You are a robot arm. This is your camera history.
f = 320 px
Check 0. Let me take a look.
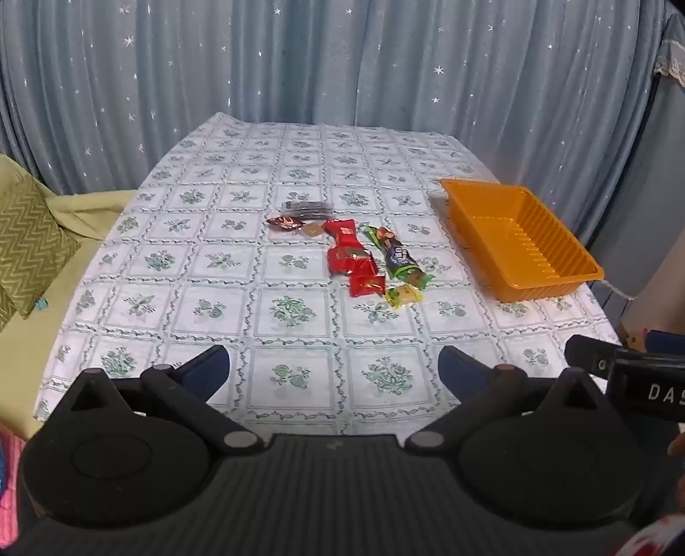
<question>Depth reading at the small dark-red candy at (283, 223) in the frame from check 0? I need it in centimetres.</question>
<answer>48.1 cm.</answer>
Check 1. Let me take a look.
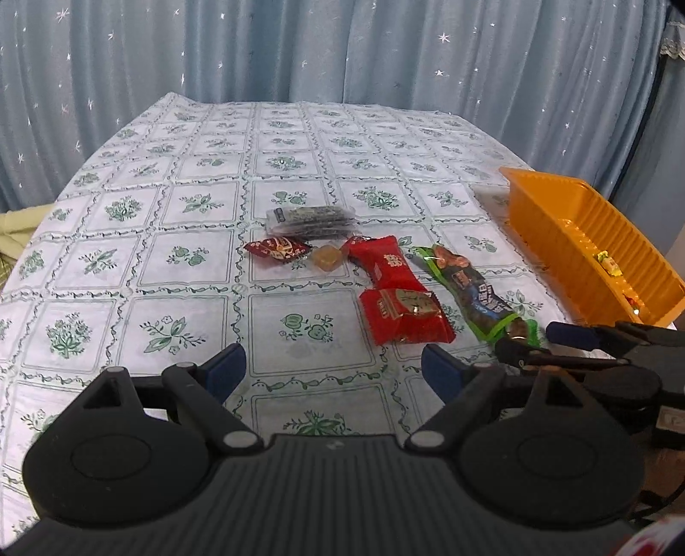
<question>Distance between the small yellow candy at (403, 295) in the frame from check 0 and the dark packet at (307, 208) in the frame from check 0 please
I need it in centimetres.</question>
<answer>21.1 cm.</answer>
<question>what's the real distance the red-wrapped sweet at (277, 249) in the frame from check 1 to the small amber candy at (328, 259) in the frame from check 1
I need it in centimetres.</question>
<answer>4.4 cm.</answer>
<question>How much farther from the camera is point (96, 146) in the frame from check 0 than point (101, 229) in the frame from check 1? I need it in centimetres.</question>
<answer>59.8 cm.</answer>
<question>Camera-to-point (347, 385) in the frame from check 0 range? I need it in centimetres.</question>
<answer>31.2 cm.</answer>
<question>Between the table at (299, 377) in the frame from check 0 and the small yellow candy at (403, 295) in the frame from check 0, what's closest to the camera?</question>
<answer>The table.</answer>
